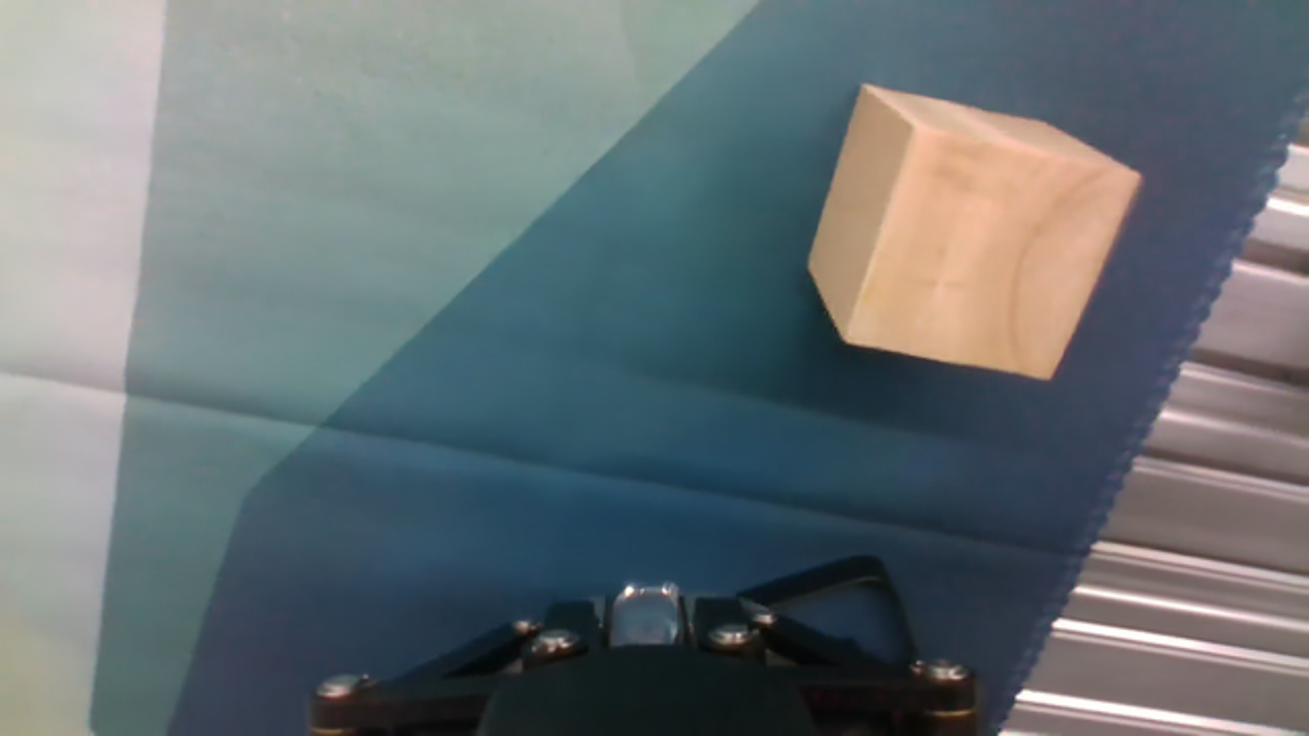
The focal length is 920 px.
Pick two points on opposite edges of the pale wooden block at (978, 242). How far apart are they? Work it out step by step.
True span: about 8.1 cm
Opposite edges: (826, 196), (1096, 278)
Span in the image = sqrt((1096 - 826)^2 + (278 - 196)^2) = 282 px
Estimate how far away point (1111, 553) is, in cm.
35.4
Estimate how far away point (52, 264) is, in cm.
29.3
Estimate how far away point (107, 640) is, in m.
0.36
